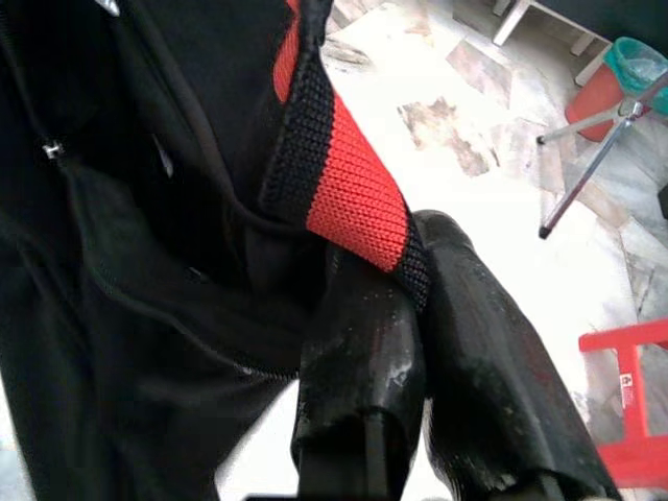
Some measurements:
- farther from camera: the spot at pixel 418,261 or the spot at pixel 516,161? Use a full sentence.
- Depth comparison of the spot at pixel 418,261 and the spot at pixel 516,161: the farther is the spot at pixel 516,161.
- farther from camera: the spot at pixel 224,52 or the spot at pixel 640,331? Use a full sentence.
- Depth comparison of the spot at pixel 224,52 and the spot at pixel 640,331: the farther is the spot at pixel 640,331.
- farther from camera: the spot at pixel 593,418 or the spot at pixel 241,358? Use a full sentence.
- Depth comparison of the spot at pixel 593,418 and the spot at pixel 241,358: the farther is the spot at pixel 593,418.
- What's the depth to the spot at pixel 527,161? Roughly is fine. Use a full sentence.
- From the lens, the spot at pixel 527,161 is about 49 inches away.
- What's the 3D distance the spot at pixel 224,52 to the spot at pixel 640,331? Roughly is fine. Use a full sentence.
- The distance from the spot at pixel 224,52 to the spot at pixel 640,331 is 41 inches.
